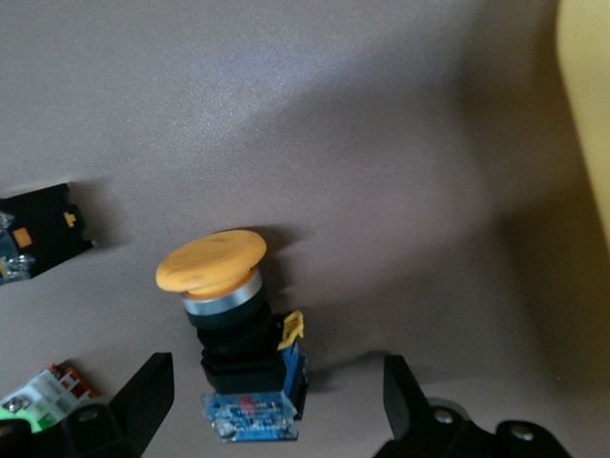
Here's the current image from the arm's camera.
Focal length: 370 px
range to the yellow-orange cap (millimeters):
121
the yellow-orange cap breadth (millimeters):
37
